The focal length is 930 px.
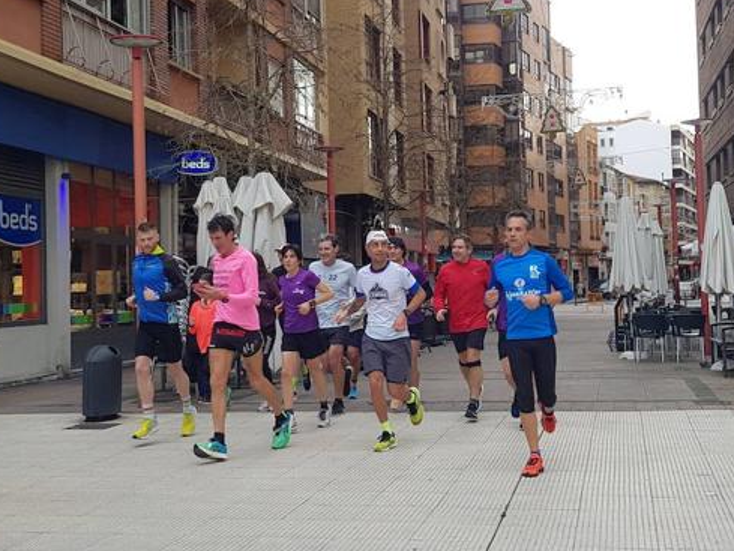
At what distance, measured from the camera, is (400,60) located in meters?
33.3

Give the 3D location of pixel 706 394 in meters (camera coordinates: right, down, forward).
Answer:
(3.98, 1.39, 11.09)

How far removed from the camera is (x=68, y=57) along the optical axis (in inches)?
572

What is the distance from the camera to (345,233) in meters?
31.8

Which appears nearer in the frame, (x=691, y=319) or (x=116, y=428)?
(x=116, y=428)

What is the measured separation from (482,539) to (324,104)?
23.4m

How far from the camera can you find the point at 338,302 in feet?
31.8

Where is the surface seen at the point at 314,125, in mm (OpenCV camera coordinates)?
(-1450, -4138, 25571)

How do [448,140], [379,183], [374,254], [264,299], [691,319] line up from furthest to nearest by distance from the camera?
[448,140]
[379,183]
[691,319]
[264,299]
[374,254]

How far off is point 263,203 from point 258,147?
139 inches

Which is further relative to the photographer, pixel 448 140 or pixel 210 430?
pixel 448 140

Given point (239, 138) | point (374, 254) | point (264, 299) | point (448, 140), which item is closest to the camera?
point (374, 254)

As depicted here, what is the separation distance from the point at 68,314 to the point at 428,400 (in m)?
7.40

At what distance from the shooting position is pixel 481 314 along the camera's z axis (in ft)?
30.2

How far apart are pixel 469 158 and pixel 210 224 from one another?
176 feet

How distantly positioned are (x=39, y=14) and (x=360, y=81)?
13688 mm

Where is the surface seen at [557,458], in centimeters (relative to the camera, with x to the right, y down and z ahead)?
(149, 144, 736)

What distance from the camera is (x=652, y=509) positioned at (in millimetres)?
5724

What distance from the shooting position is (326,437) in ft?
28.2

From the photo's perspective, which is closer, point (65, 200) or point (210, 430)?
point (210, 430)

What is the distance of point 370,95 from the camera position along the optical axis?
2919cm

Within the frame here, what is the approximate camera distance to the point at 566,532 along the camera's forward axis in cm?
527

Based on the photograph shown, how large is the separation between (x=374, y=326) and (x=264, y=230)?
5.03 meters
